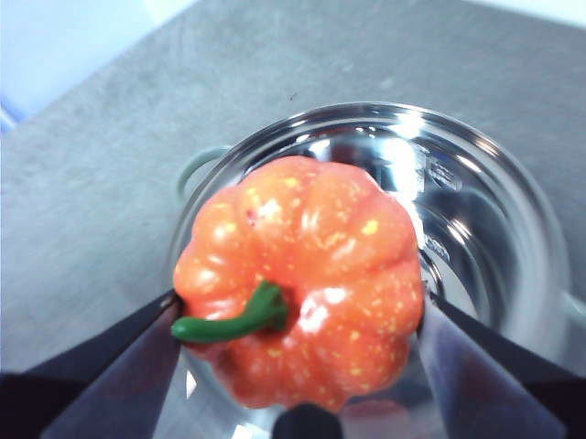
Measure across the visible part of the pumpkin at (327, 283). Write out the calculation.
True size ≈ 7.6 cm
Edge pixels: (173, 277), (422, 288)
Apparent size = √((422 - 173)² + (288 - 277)²) = 249 px
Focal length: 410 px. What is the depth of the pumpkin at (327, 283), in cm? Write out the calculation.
Distance from the camera = focal length × true size / apparent size = 410 × 7.6 / 249 = 12.5 cm
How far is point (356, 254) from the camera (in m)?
0.117
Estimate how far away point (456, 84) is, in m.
0.510
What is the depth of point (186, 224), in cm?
30.7
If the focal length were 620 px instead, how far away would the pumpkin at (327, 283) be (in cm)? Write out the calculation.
Distance from the camera = focal length × true size / apparent size = 620 × 7.6 / 249 = 18.9 cm
